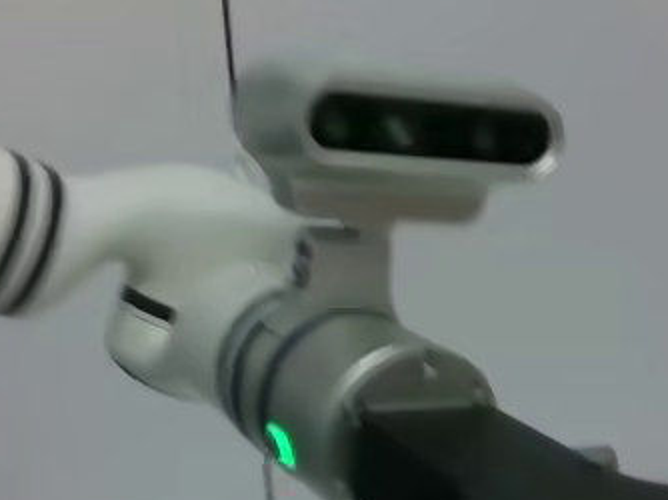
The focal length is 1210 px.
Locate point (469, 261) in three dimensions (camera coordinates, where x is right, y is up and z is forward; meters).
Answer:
(0.089, -0.007, 0.796)

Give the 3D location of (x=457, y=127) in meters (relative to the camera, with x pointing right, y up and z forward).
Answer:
(0.030, 0.030, 0.293)

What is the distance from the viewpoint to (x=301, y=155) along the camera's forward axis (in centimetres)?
28.1

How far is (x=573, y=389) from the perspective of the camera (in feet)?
2.702

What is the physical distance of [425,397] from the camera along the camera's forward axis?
0.283 meters

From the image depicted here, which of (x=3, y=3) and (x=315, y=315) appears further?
(x=3, y=3)

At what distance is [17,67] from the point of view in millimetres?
735

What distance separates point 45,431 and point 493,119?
556mm

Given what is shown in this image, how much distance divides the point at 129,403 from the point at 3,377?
0.261 ft

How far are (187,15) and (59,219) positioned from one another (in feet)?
1.256

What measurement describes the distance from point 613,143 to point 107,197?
18.87 inches

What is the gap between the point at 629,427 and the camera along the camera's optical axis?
0.835 metres

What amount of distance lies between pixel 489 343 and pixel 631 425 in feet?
0.399

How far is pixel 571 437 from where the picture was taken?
0.831 meters

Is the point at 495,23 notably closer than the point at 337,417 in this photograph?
No

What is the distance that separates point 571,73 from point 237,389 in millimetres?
511

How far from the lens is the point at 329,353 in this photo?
294 mm

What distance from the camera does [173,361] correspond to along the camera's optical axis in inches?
14.51

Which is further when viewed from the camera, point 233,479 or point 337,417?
point 233,479

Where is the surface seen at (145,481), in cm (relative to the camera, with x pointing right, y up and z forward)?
(-12.5, -15.3, 79.7)

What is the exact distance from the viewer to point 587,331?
816 millimetres
